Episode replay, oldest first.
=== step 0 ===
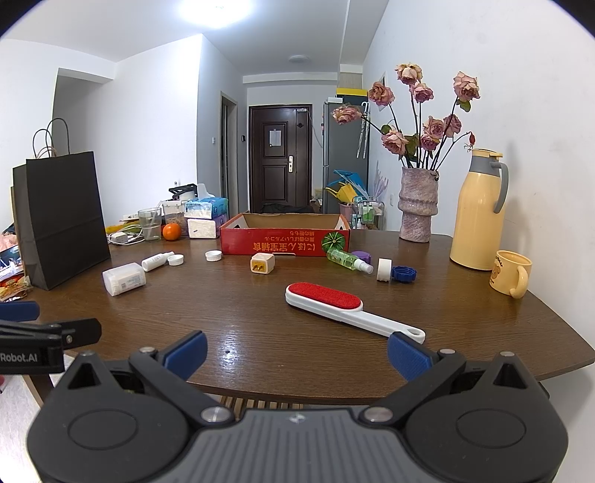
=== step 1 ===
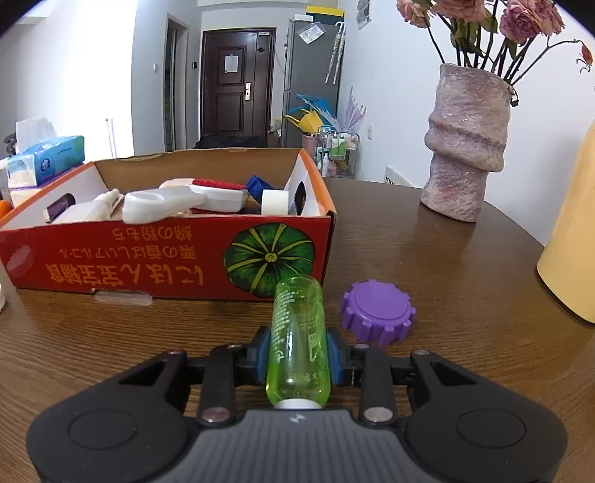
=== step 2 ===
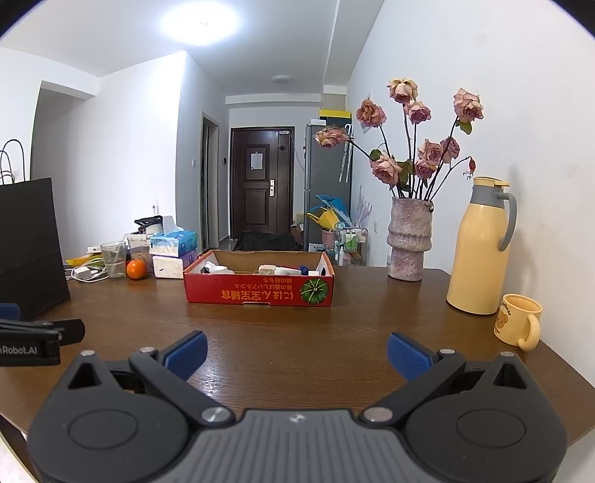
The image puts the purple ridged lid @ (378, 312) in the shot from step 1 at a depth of 0.2 m.
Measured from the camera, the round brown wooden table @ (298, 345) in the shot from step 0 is 0.4 m away.
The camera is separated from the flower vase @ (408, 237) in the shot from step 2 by 0.7 m.
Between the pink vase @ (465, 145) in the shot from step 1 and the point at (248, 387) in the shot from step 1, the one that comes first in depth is the point at (248, 387) in the shot from step 1.
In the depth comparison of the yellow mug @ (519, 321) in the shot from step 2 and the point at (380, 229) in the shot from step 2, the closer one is the yellow mug @ (519, 321) in the shot from step 2.
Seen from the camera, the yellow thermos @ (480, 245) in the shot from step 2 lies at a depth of 0.5 m.
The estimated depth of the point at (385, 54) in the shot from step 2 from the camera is 1.5 m.
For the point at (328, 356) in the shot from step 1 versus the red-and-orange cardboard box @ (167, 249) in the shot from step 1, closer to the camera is the point at (328, 356) in the shot from step 1.
